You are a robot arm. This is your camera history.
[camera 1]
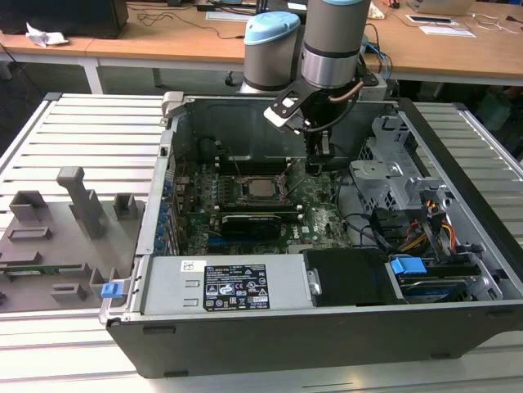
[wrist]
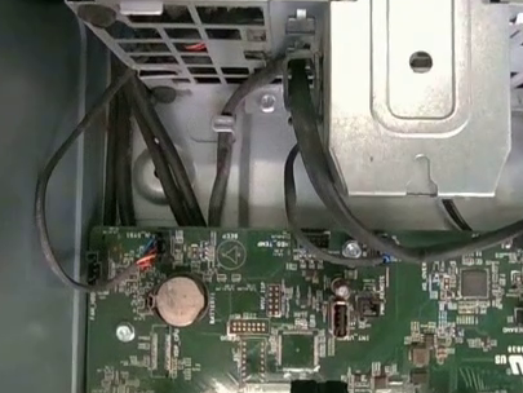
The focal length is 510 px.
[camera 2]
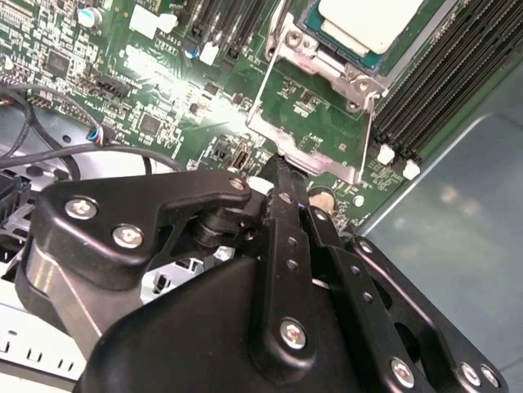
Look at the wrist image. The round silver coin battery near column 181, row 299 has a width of 22 mm.
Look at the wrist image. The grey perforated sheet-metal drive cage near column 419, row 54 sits 138 mm from the camera.
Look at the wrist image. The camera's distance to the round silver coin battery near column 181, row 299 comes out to 208 mm.
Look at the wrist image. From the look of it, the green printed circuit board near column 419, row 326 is 214 mm from the camera.
